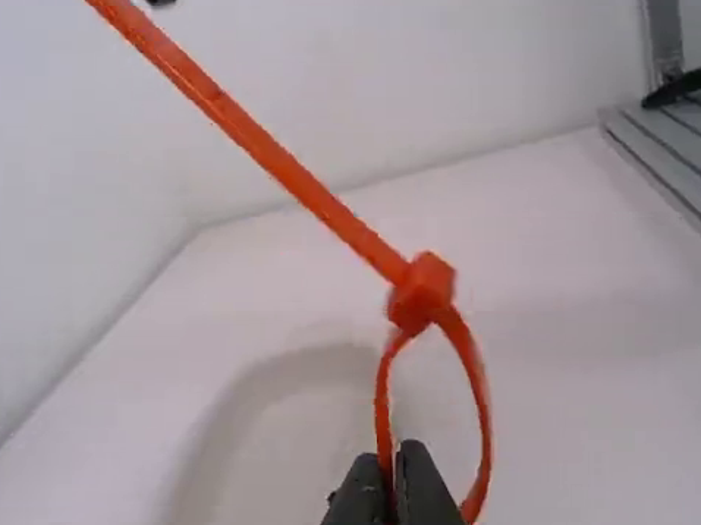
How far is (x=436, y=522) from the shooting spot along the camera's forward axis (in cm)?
6.6

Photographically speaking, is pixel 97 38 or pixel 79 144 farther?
pixel 97 38

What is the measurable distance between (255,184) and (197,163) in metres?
0.10

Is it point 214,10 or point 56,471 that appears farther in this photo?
point 214,10

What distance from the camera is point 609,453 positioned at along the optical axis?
12.44 inches

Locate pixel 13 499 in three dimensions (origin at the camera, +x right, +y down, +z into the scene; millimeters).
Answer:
(-271, 191, 475)

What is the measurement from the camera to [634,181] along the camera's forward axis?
633mm

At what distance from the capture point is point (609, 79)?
814 mm

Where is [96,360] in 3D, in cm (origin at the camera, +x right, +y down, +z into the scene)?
(-28.9, 11.1, 66.8)

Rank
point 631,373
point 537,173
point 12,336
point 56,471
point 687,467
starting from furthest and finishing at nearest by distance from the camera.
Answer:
point 537,173, point 12,336, point 56,471, point 631,373, point 687,467

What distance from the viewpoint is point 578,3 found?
2.553ft

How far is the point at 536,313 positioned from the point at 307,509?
9.39 inches

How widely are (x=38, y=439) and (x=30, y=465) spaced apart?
1.64 inches

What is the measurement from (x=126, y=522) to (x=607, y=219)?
1.658 ft

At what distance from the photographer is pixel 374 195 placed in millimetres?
889

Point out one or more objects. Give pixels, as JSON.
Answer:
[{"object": "orange-red cable tie", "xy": [261, 148]}]

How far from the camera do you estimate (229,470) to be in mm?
405

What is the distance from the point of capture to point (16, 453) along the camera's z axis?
53.6cm
